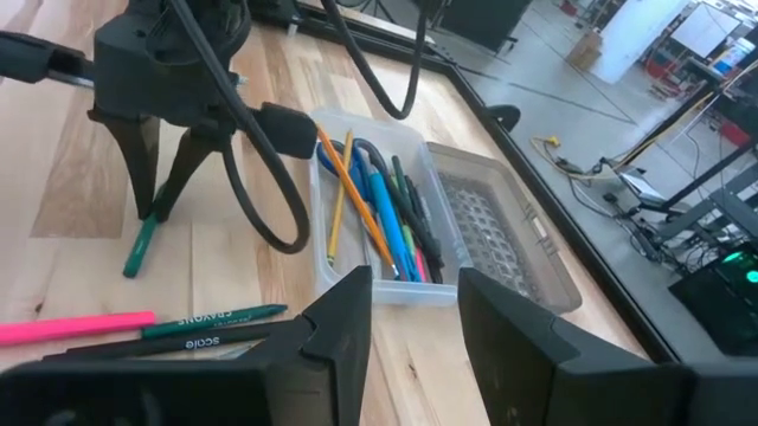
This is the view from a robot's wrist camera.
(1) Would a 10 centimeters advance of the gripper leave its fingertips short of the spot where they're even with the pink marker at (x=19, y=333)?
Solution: No
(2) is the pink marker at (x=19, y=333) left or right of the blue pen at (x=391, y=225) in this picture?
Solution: left
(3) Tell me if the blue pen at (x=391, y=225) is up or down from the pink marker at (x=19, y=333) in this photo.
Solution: up
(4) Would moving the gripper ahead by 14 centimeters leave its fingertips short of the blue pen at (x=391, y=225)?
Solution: Yes
